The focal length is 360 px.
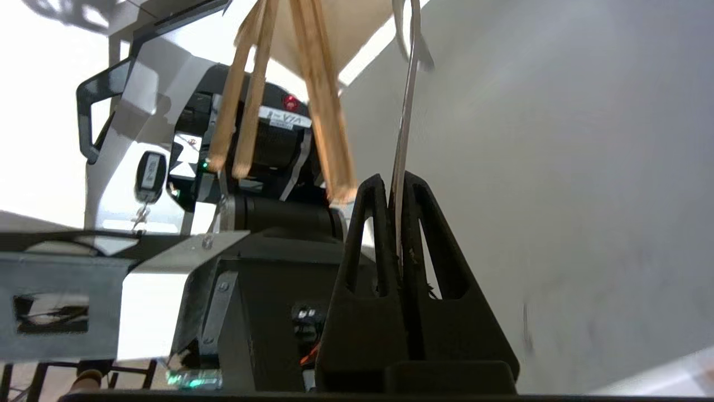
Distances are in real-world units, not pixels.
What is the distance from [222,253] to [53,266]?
136mm

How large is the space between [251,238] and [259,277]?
0.054m

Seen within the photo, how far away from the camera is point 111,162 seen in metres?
0.650

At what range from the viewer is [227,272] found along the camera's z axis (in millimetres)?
362

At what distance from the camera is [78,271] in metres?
0.316

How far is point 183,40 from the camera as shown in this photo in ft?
1.744

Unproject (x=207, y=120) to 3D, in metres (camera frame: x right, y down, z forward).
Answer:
(-0.274, -0.157, 0.671)

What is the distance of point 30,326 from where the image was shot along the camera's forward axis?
0.333 metres

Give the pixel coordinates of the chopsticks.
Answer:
(312, 101)

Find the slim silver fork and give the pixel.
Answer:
(406, 111)

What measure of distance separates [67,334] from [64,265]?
8.8cm

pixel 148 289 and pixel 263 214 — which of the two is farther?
pixel 263 214

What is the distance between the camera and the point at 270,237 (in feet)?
1.357

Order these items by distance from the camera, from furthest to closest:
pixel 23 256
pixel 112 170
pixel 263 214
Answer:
pixel 112 170 > pixel 263 214 > pixel 23 256

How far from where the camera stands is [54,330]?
34.2 cm

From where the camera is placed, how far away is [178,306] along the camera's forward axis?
0.360 meters

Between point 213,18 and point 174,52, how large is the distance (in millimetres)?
85

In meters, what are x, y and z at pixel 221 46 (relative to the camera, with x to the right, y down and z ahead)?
(-0.201, -0.238, 0.541)

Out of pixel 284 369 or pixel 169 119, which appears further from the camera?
pixel 169 119
